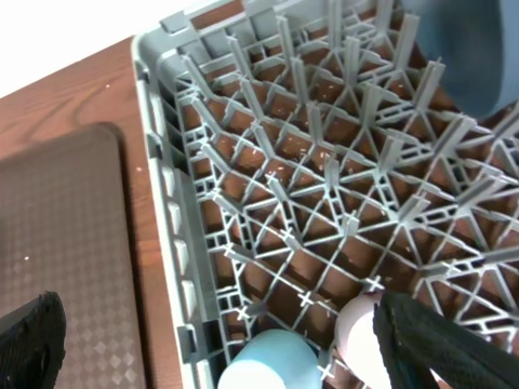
Q: Is the blue cup at pixel x=275, y=363 less than 0.09 m away from the gripper tips or not?
A: No
